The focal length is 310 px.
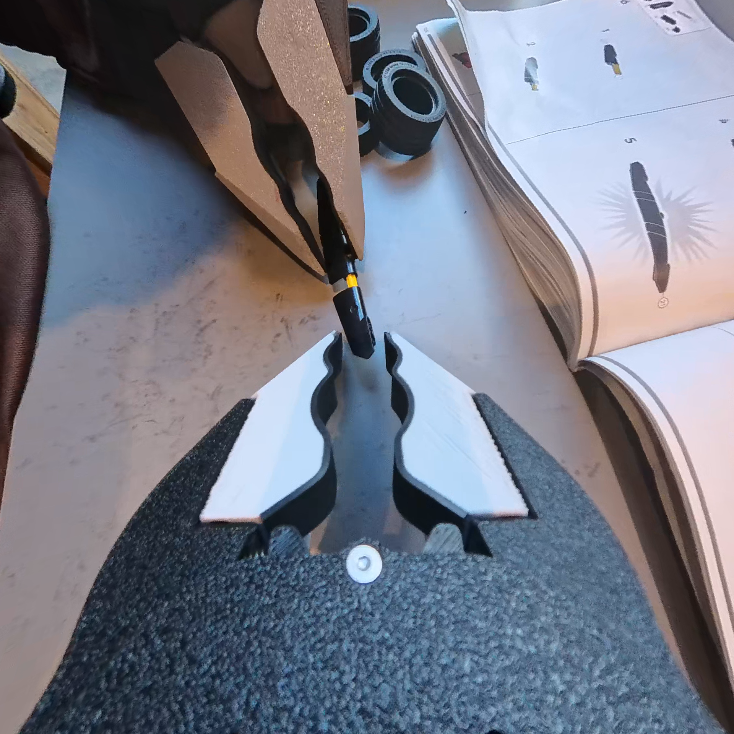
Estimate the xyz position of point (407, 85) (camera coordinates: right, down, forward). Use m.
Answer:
(0.024, -0.170, 0.186)

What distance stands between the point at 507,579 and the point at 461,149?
0.234 meters

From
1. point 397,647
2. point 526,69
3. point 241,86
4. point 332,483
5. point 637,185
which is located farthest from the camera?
point 526,69

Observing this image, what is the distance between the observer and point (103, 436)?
0.159 meters

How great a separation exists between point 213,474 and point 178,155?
0.792 feet

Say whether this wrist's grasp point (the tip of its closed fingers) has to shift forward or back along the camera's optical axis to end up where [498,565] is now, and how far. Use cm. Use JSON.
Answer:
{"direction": "back", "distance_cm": 10.1}

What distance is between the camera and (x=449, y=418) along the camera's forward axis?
8.7cm

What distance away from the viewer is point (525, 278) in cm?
16.9

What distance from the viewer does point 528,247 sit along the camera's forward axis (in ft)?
0.527

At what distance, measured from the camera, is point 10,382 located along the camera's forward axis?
166 mm

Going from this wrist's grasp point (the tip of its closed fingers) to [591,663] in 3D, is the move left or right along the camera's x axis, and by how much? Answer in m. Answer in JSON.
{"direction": "right", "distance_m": 0.031}

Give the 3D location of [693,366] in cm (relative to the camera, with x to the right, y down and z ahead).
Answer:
(13.1, 0.0, 12.4)

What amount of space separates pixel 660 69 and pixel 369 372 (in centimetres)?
25.9

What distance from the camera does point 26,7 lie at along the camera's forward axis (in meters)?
0.201

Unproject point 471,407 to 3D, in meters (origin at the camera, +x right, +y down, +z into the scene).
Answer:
(0.031, 0.012, 0.092)

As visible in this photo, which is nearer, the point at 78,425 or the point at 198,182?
the point at 78,425

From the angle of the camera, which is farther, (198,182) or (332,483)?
(198,182)

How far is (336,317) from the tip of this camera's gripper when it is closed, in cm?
2.7

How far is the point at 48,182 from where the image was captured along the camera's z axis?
60.7 cm

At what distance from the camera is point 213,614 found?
0.046m

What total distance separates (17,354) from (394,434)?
21.1 cm

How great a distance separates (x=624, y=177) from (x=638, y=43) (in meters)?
0.137

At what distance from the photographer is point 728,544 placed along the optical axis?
0.106m

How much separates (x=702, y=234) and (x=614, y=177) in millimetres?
46

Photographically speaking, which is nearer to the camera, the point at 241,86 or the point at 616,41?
the point at 241,86

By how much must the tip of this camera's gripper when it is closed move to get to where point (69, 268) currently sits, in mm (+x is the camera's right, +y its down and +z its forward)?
(-184, -47, 38)

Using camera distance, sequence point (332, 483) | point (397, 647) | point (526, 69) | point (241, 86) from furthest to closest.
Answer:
point (526, 69) → point (241, 86) → point (332, 483) → point (397, 647)
